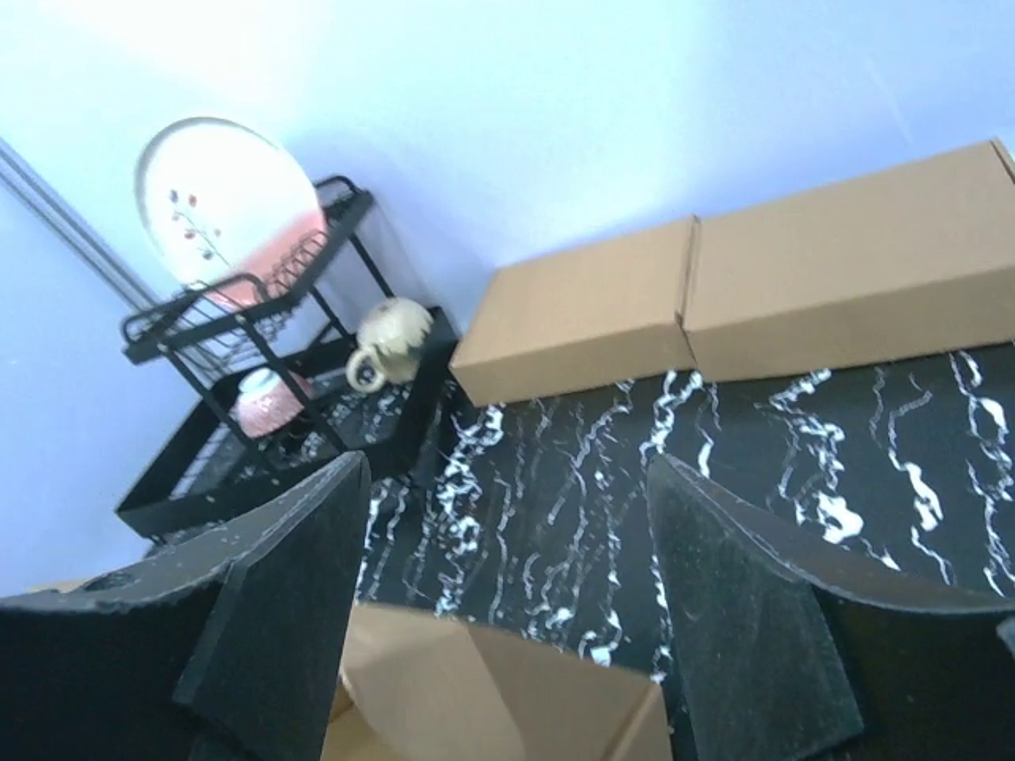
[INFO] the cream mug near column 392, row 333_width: 0.080 m.
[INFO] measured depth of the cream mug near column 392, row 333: 0.765 m.
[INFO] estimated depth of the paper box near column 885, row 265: 0.480 m.
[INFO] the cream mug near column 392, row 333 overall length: 0.123 m.
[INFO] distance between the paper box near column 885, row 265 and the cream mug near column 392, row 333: 0.525 m.
